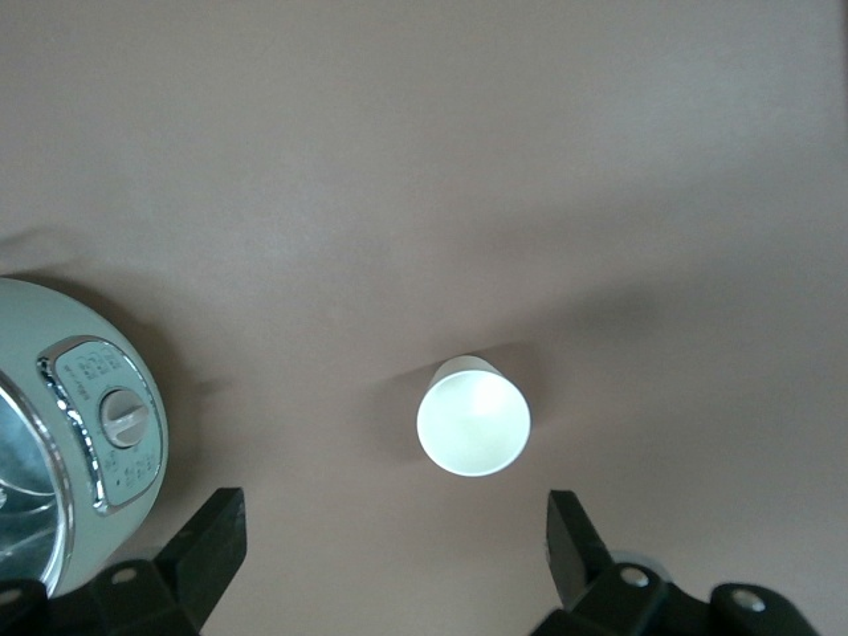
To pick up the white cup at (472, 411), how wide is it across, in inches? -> 3.1
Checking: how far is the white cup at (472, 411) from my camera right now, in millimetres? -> 354
